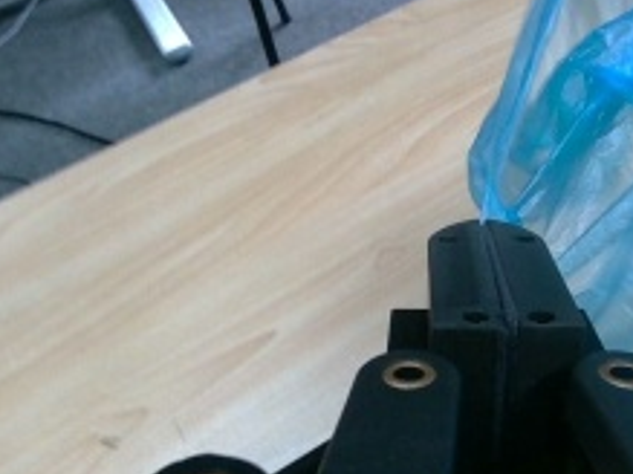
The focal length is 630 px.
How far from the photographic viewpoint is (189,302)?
1.189ft

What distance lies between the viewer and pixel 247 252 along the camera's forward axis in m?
0.373

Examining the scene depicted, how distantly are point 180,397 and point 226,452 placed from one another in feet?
0.131

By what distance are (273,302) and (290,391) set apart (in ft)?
0.179

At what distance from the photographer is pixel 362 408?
0.067 meters

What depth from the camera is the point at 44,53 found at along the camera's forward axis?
1.709m

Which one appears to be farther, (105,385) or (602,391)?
(105,385)

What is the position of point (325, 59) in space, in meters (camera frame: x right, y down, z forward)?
(0.008, -0.129, 0.464)

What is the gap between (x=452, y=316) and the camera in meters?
0.081

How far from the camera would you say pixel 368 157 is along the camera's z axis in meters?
0.397

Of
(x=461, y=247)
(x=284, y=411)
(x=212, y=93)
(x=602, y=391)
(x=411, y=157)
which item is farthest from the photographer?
(x=212, y=93)

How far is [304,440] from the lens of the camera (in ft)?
0.976

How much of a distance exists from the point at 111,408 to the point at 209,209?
0.129 m

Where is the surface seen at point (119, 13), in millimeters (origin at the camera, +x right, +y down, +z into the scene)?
(-499, -581, 1750)

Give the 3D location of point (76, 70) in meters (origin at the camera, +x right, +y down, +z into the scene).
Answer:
(-0.566, -0.399, 1.635)

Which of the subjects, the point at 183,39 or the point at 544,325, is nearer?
the point at 544,325

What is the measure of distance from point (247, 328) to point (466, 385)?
271 mm

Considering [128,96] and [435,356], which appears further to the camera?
[128,96]

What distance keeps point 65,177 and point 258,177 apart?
0.443 feet

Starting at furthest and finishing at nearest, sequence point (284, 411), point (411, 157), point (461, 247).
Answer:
point (411, 157)
point (284, 411)
point (461, 247)

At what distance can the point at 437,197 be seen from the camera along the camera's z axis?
364mm

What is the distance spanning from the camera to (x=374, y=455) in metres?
0.059

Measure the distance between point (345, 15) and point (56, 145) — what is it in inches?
28.10
